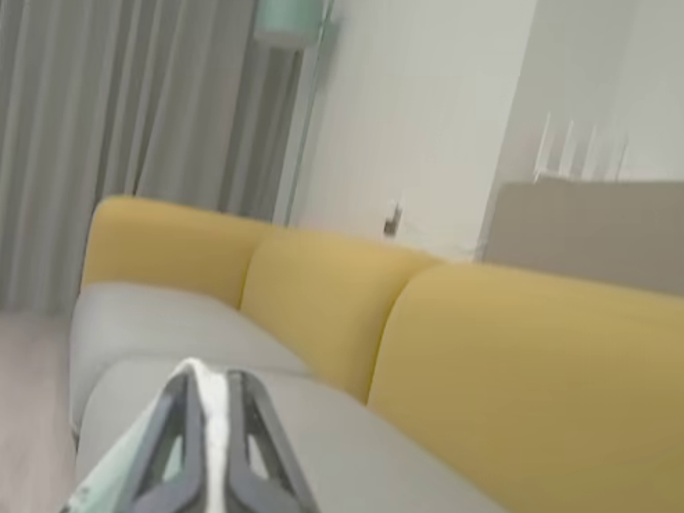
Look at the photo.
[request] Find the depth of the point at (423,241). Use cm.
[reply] 212.1 cm
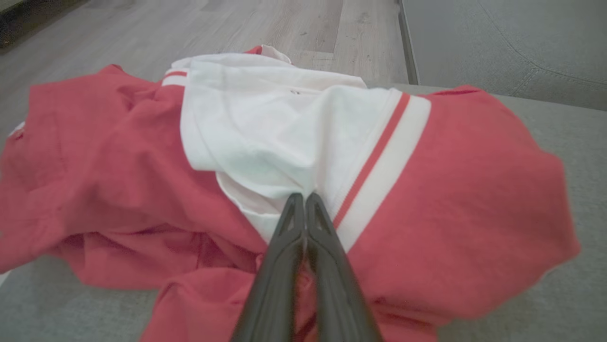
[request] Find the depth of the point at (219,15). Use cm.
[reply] 119.3 cm
